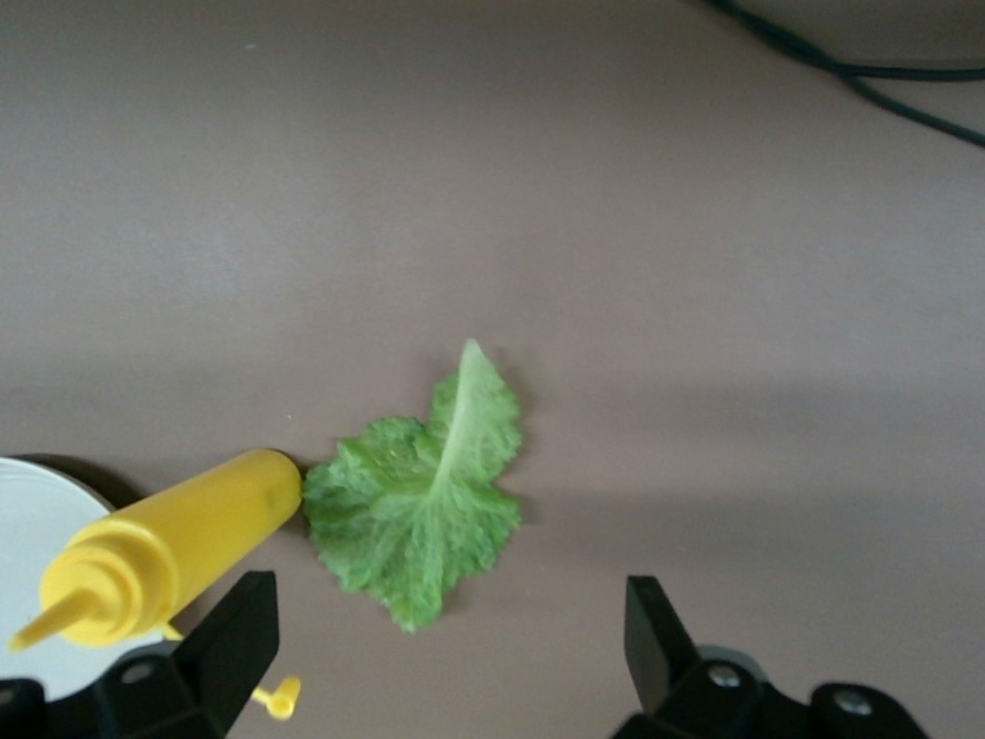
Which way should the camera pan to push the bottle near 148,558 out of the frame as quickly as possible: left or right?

right

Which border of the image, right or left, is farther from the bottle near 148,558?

right

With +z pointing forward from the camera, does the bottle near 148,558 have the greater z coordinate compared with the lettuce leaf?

no

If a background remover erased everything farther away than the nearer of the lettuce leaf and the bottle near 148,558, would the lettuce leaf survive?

no

